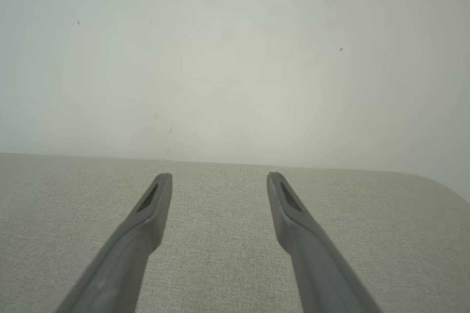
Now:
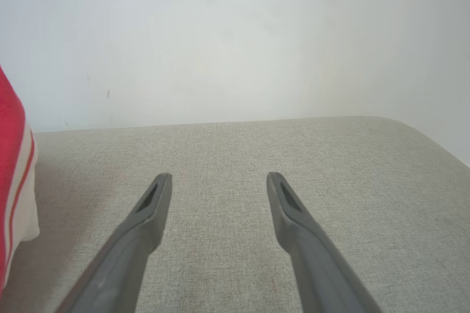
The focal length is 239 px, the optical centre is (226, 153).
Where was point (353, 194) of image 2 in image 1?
[393, 244]
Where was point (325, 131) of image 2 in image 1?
[366, 184]
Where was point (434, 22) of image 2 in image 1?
out of view
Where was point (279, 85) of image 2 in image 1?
[320, 136]
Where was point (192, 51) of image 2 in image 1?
[247, 101]
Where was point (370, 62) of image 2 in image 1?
[408, 122]
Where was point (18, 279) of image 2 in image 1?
hidden
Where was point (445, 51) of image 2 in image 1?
out of view
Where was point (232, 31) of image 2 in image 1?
[283, 87]
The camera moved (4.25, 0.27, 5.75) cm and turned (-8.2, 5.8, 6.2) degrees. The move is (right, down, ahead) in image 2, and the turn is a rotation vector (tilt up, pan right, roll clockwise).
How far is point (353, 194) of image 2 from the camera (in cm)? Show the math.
In image 1: (393, 244)
Lens distortion: small
Without the rotation = (393, 244) rotated by (8.2, -5.8, -6.2) degrees = (360, 187)
Parallax in x = 360 - 353 = 7 px, too small to triangulate
Depth ≈ 22.8 cm
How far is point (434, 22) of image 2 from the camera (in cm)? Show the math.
In image 1: out of view, so can't triangulate
Depth ≈ 46.6 cm
